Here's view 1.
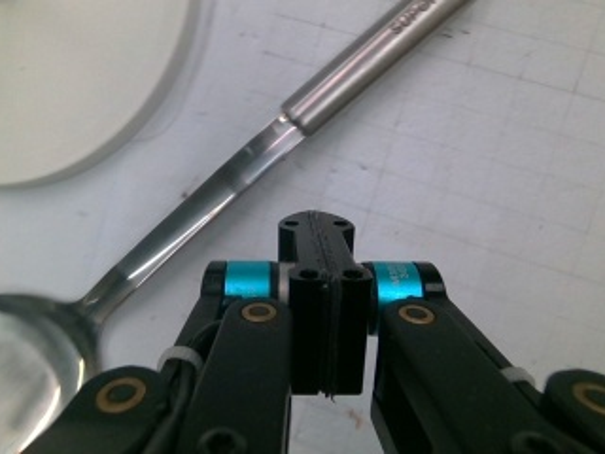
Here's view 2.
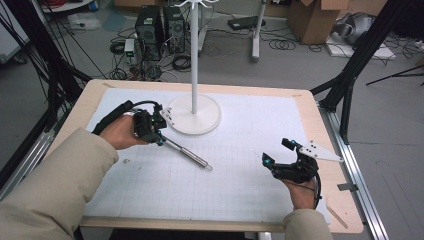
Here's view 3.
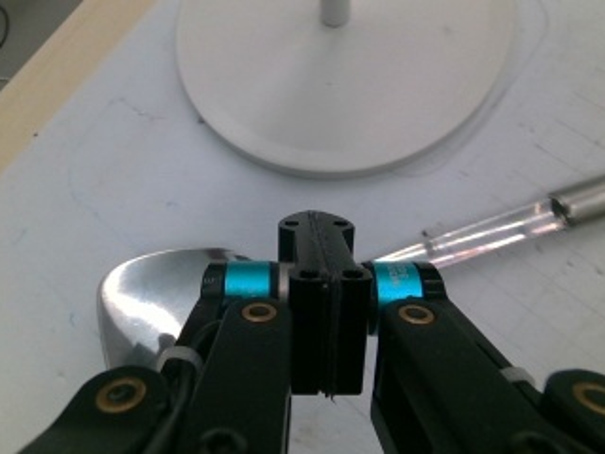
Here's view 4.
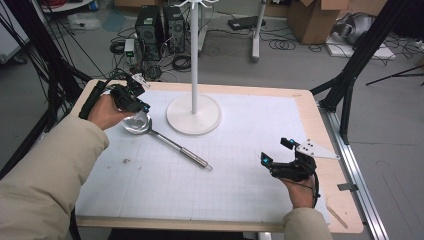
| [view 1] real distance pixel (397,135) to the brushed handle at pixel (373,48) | 0.042m |
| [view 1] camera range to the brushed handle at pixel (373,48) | 0.192m |
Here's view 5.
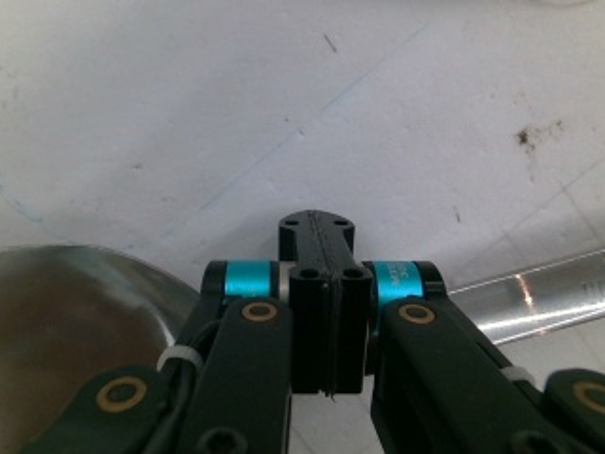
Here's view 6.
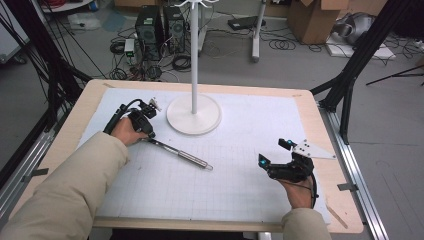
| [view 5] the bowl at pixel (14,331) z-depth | 0.090m |
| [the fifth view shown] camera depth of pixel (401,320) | 0.068m |
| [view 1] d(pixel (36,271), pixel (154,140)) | 0.097m |
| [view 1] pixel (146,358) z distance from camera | 0.212m |
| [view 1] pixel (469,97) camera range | 0.196m |
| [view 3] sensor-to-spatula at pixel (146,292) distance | 0.219m |
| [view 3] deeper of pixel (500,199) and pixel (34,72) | pixel (34,72) |
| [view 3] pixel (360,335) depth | 0.076m |
